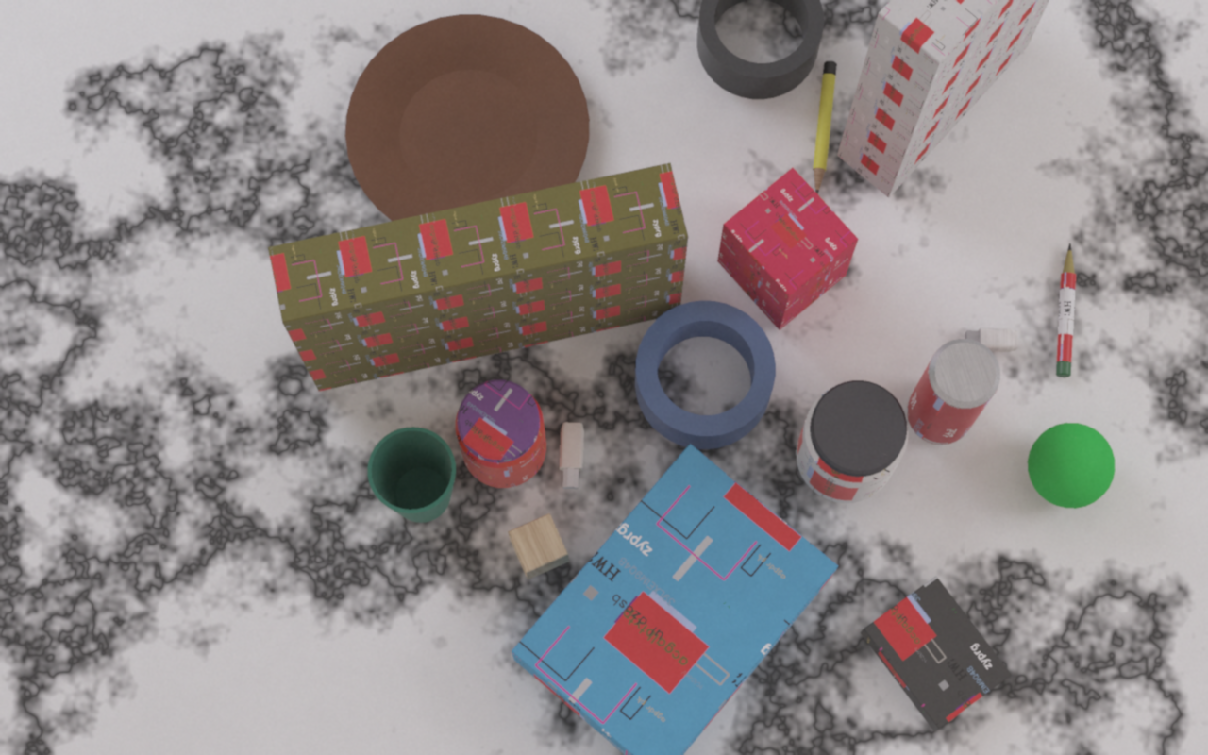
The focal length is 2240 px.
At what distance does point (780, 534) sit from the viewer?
5.562 feet

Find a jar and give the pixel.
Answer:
(851, 441)

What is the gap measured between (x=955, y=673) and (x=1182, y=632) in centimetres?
18.5

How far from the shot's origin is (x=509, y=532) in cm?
171.8

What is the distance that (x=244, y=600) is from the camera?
1.741m

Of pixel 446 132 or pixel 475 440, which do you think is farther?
pixel 446 132

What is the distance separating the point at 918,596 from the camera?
67.52 inches

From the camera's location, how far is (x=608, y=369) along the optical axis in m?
1.785

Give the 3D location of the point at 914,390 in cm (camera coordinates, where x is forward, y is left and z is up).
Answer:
(174.4, -24.2, -1.0)

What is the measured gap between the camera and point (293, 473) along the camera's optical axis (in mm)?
1765

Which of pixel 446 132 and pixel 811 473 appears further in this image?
pixel 446 132

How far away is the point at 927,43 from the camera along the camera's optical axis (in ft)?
5.055

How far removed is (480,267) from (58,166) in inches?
17.32

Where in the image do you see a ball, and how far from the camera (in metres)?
[1071,465], 1.698 metres

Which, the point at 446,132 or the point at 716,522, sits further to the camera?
the point at 446,132

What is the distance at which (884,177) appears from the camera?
5.869ft

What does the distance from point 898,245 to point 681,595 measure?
0.348 meters

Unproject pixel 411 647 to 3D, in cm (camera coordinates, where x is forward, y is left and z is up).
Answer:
(173.1, 14.9, -20.9)

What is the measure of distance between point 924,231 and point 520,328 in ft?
1.127
